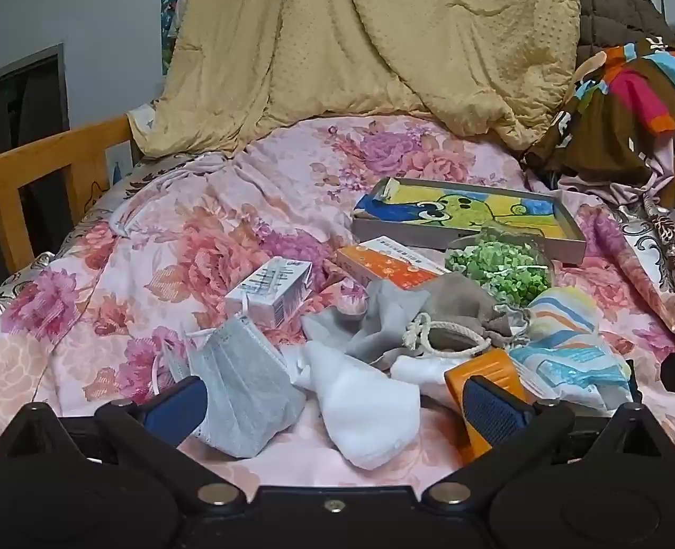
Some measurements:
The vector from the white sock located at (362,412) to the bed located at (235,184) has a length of 513mm.
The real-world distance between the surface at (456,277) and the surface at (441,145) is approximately 554mm.
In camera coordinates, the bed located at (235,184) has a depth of 656mm.
